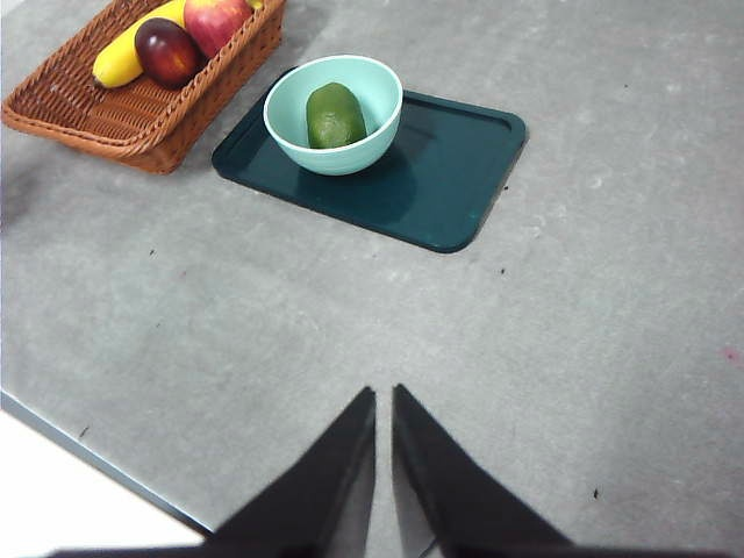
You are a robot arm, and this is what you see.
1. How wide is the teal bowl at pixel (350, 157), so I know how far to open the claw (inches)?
4.5in.
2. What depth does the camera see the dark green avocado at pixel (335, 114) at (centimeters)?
44.0cm.
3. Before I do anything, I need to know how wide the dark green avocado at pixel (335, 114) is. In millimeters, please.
48mm.
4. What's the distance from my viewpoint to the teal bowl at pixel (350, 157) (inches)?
16.8in.
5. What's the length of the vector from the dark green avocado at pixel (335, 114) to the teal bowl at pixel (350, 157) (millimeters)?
43mm.
